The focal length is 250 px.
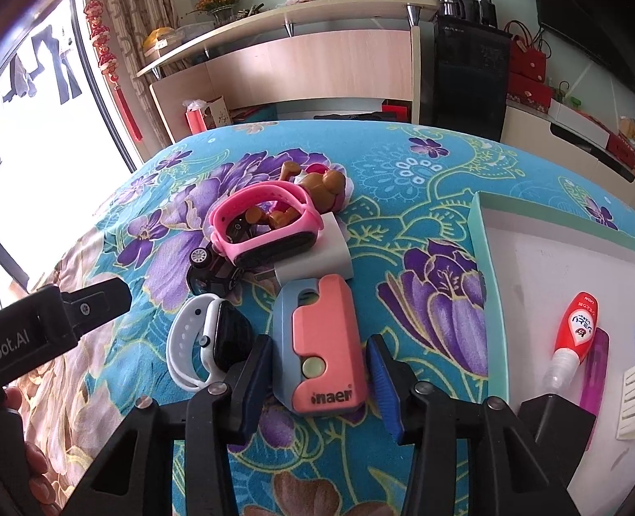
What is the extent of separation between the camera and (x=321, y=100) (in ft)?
4.42

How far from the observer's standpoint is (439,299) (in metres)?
0.13

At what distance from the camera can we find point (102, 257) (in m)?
0.20

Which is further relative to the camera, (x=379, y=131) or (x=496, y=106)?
(x=496, y=106)

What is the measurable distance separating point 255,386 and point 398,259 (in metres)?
0.12

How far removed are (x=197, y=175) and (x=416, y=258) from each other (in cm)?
26.5

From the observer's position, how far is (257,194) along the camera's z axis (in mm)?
148

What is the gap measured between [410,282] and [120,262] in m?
0.26

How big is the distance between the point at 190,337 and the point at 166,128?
1.43m

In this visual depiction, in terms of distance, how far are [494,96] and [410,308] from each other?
3.869 ft

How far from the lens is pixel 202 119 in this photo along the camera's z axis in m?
1.04

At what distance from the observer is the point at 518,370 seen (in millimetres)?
93

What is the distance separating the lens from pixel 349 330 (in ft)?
0.36

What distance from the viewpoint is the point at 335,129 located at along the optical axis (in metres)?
0.30

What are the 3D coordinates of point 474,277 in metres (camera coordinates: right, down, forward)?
(0.102, 0.011, 0.140)

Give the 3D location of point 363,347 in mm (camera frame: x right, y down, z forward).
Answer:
(24, 46, 122)

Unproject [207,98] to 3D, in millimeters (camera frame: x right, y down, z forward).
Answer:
(-679, -1013, 1235)

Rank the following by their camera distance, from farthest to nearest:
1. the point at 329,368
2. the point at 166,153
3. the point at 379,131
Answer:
the point at 166,153 > the point at 379,131 > the point at 329,368

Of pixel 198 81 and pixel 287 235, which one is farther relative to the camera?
pixel 198 81

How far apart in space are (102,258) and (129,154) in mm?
1394

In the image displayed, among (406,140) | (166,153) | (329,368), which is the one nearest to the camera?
(329,368)

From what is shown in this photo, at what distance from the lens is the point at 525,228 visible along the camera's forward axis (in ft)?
0.49

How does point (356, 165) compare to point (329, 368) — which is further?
point (356, 165)
